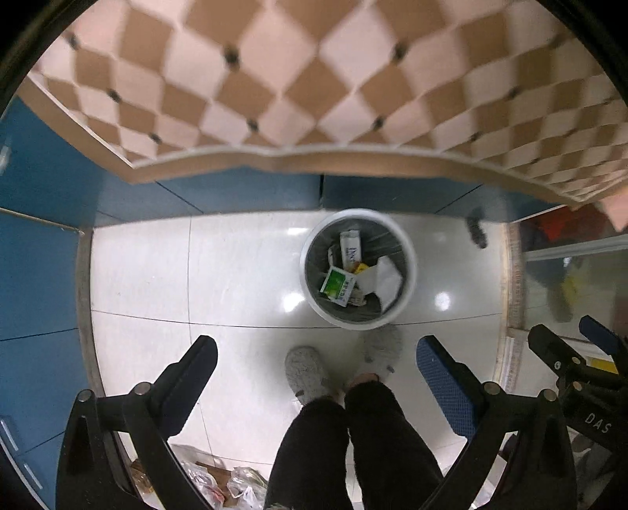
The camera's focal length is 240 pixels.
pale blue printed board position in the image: pale blue printed board not found
round white plastic trash bin (x, y): (x=408, y=290)
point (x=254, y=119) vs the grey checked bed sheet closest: no grey checked bed sheet in view
